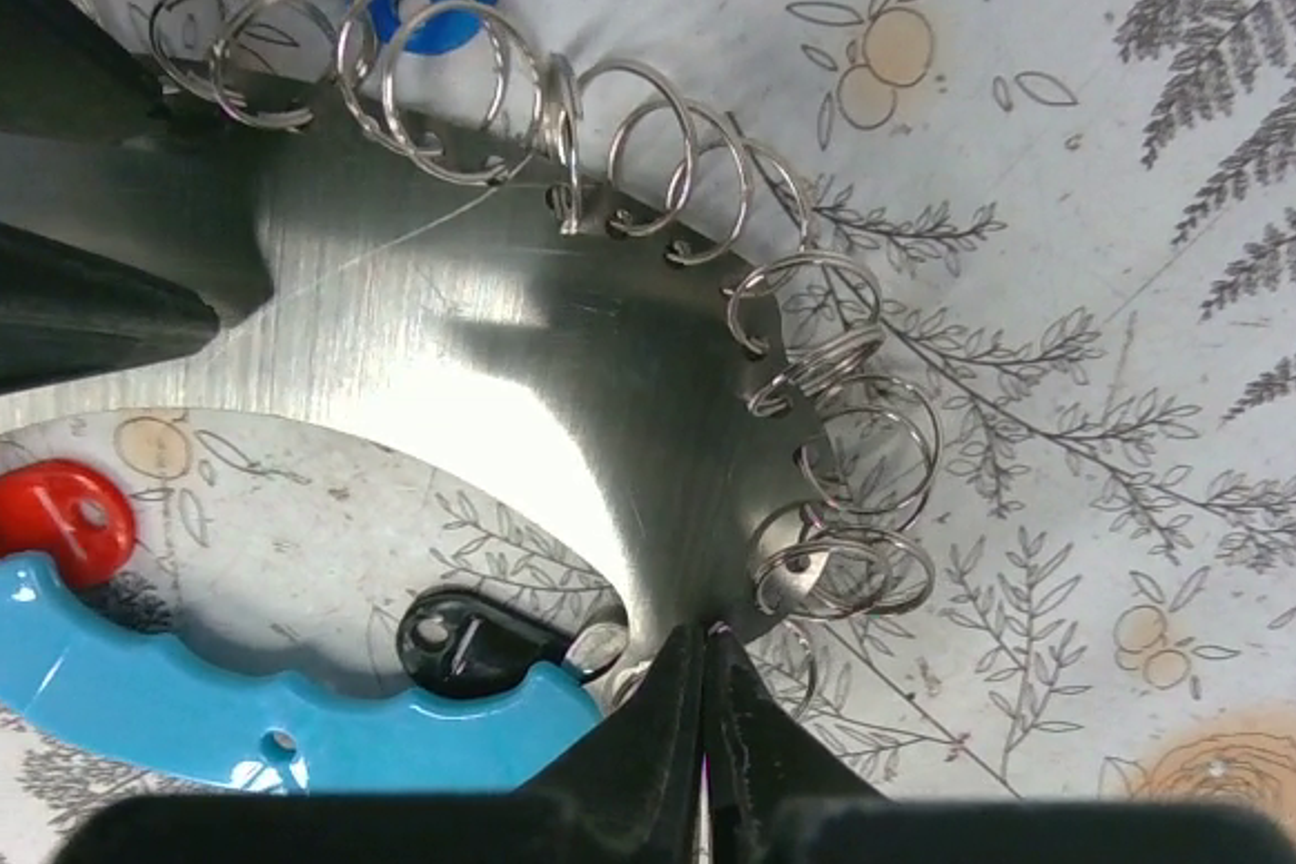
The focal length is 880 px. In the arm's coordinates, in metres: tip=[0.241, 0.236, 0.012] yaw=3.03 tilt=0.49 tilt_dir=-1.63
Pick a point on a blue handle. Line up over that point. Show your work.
Blue handle: pixel (125, 695)
Spot straight below the gripper: (707, 625)
Offset right in the picture ≈ -0.103 m
Offset up in the picture ≈ -0.009 m
Picture right, in the arm's axes = (cos(yaw), sin(yaw)) = (cos(3.03), sin(3.03)) = (-0.994, 0.111)
Picture up, in the arm's axes = (-sin(yaw), cos(yaw)) = (-0.111, -0.994)
Move = offset right × picture right + offset up × picture up = -0.103 × (-0.994, 0.111) + (-0.009) × (-0.111, -0.994) = (0.103, -0.002) m
New position = tip + move = (0.241, 0.236) + (0.103, -0.002) = (0.344, 0.234) m
Length of the move = √(0.103² + (-0.002)²) = 0.103 m
Already lined up (within 0.02 m)? 0.103 ≥ 0.02, so no
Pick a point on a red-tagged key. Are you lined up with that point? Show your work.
Red-tagged key: pixel (56, 506)
Spot straight below the gripper: (707, 625)
Offset right in the picture ≈ -0.113 m
Offset up in the picture ≈ 0.024 m
Picture right, in the arm's axes = (cos(yaw), sin(yaw)) = (cos(3.03), sin(3.03)) = (-0.994, 0.111)
Picture up, in the arm's axes = (-sin(yaw), cos(yaw)) = (-0.111, -0.994)
Move = offset right × picture right + offset up × picture up = -0.113 × (-0.994, 0.111) + 0.024 × (-0.111, -0.994) = (0.110, -0.036) m
New position = tip + move = (0.241, 0.236) + (0.110, -0.036) = (0.351, 0.200) m
Length of the move = √(0.110² + (-0.036)²) = 0.116 m
Lined up (within 0.02 m)? 0.116 ≥ 0.02, so no
